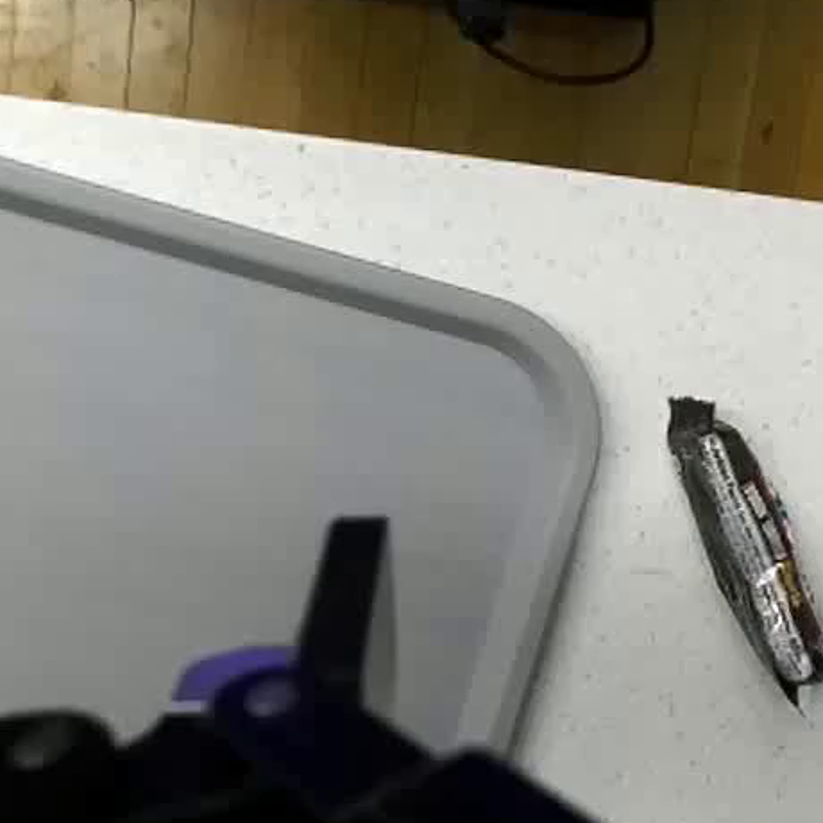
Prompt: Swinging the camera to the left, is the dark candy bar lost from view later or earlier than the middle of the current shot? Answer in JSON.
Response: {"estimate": "earlier"}

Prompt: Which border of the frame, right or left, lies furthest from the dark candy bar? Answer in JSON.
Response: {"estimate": "left"}

